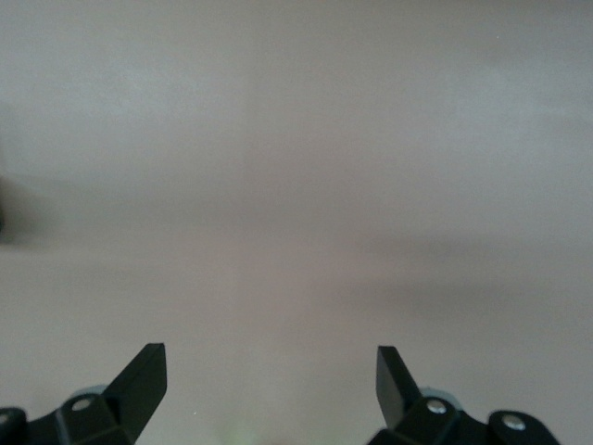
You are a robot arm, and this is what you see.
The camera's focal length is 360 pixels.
<question>Say how far the surface at <264, 391> is from the surface at <14, 328>.</question>
<answer>Taking depth into account, the surface at <264, 391> and the surface at <14, 328> are 436 mm apart.</answer>
<question>How far apart are the surface at <258, 20> and the surface at <51, 342> in real space, point to point?</question>
<answer>Straight-line distance, the surface at <258, 20> to the surface at <51, 342>: 618 mm.</answer>
<question>Find how much deeper the surface at <14, 328> is than the surface at <258, 20> in this image.</question>
<answer>The distance from the camera to the surface at <14, 328> exceeds that to the surface at <258, 20> by 92 mm.</answer>
<question>please estimate depth for the surface at <347, 260></question>
<answer>In this image, the depth of the surface at <347, 260> is roughly 578 mm.</answer>
<question>Report the depth value at the surface at <51, 342>.</question>
<answer>The estimated depth of the surface at <51, 342> from the camera is 604 mm.</answer>
